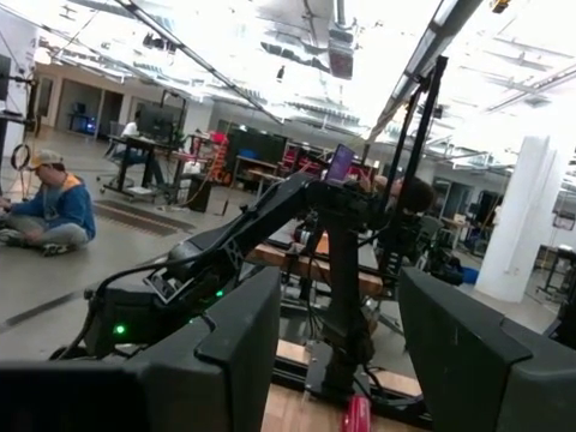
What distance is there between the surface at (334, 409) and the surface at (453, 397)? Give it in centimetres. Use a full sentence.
The segment joining the surface at (334, 409) and the surface at (453, 397) has a length of 68.7 centimetres.
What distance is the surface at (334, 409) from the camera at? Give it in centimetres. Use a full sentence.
The distance between the lens and the surface at (334, 409) is 68.4 centimetres.
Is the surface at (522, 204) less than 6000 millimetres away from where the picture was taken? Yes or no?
Yes.
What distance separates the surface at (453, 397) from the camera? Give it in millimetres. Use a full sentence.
The distance between the lens and the surface at (453, 397) is 73 millimetres.
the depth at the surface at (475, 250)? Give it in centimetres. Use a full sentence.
In camera coordinates, the surface at (475, 250) has a depth of 549.5 centimetres.
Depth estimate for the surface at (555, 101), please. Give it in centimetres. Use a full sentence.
Relative to the camera, the surface at (555, 101) sits at a depth of 462.8 centimetres.
